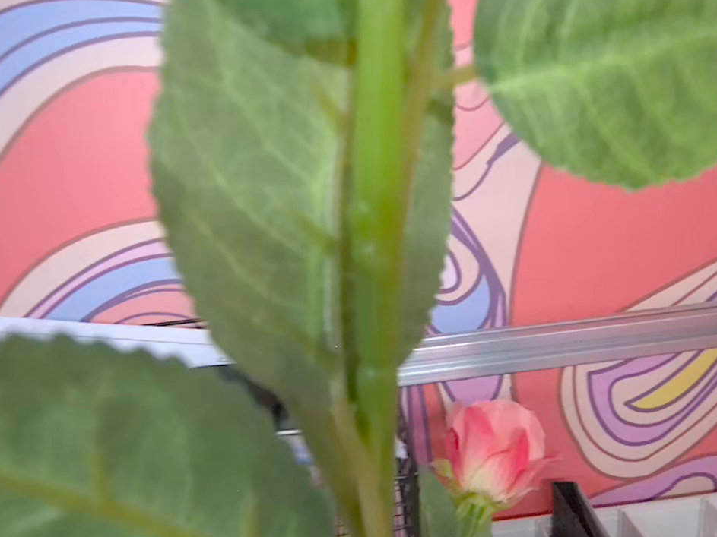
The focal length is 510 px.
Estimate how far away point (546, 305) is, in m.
0.46
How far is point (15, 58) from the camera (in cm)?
39.0
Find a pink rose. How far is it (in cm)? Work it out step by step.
Pixel: (491, 466)
Opposite edges: (449, 435), (543, 472)
Apparent size = √((543 - 449)² + (472 - 435)²) = 101 px
True size ≈ 6.1 cm
Distance from the camera = focal length × true size / apparent size = 510 × 6.1 / 101 = 30.8 cm
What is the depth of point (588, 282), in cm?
46.0
